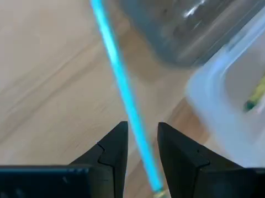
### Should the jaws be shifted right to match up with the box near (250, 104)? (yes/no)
Yes

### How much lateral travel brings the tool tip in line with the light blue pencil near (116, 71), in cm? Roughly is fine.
2 centimetres left

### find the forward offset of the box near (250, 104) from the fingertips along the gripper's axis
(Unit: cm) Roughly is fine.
7 centimetres

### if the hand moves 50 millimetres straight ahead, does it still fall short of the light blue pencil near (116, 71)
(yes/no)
No

